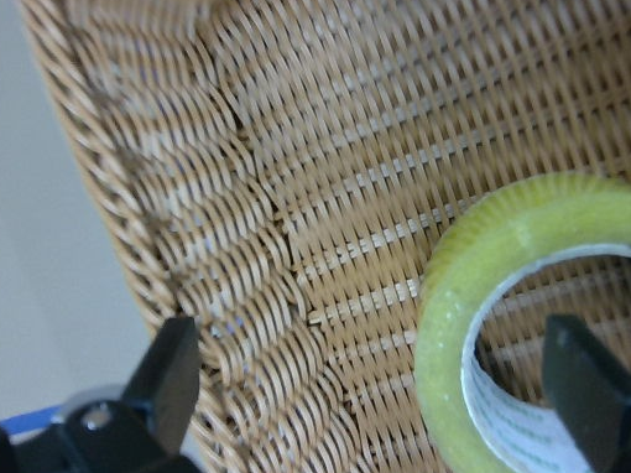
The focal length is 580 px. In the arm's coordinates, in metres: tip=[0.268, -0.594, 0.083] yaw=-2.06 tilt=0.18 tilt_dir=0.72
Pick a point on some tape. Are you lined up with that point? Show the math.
Tape: at (497, 440)
Where the gripper would land: (393, 254)
Error right in the picture ≈ 0.039 m
Error up in the picture ≈ -0.052 m
Picture right, in the arm's axes = (cos(yaw), sin(yaw)) = (cos(-2.06), sin(-2.06)) = (-0.470, -0.883)
Picture up, in the arm's axes = (-sin(yaw), cos(yaw)) = (0.883, -0.470)
Move = error right · picture right + error up · picture up = 0.039 · (-0.470, -0.883) + (-0.052) · (0.883, -0.470) = (-0.064, -0.010) m
Goal = tip + move = (0.268, -0.594) + (-0.064, -0.010) = (0.204, -0.604) m
Distance to move = √((-0.064)² + (-0.010)²) = 0.065 m
Lined up (within 0.02 m)? 0.065 ≥ 0.02, so no
